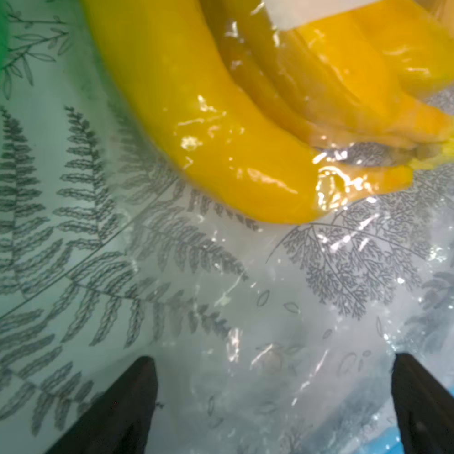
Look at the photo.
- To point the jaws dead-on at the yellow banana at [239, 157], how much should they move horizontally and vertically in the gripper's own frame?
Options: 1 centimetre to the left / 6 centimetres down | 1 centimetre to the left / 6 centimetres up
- 1 centimetre to the left / 6 centimetres up
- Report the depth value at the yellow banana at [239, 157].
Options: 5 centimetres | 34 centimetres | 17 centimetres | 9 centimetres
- 9 centimetres
